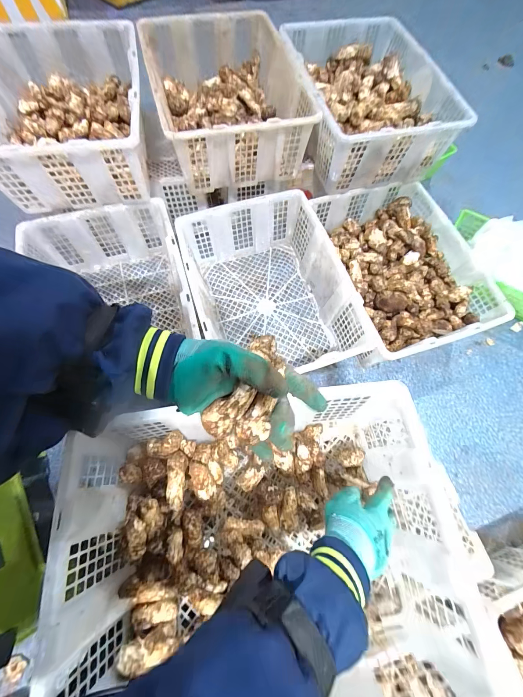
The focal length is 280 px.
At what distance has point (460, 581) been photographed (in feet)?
1.072

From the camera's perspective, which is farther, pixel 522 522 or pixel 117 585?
pixel 522 522

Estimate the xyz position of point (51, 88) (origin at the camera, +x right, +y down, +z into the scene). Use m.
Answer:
(-0.489, -0.604, 0.657)

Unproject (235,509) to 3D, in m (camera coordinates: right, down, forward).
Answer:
(-0.044, 0.273, 0.480)

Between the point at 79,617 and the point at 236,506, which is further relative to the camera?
the point at 236,506

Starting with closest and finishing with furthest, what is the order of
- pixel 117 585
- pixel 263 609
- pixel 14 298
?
pixel 14 298 → pixel 263 609 → pixel 117 585

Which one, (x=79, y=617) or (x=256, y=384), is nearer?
(x=256, y=384)

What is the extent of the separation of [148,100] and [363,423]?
3.179 ft

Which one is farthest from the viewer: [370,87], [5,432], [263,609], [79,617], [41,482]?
[370,87]

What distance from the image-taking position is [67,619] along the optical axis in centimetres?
31.6

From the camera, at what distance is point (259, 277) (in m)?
0.827

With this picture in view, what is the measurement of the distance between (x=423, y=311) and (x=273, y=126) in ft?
1.817

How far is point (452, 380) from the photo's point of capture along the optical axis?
2.447 ft

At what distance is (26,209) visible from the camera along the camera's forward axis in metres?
0.652

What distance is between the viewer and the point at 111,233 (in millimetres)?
745

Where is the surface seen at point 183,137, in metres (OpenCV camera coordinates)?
(-0.160, -0.431, 0.578)

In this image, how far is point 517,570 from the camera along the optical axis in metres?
0.540

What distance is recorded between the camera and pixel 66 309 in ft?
0.743

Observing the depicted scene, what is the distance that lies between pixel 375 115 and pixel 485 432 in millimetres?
819

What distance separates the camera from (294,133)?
0.634 meters

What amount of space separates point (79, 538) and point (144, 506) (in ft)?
0.289

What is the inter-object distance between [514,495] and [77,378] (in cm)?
90.4

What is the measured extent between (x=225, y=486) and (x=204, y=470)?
0.077 metres
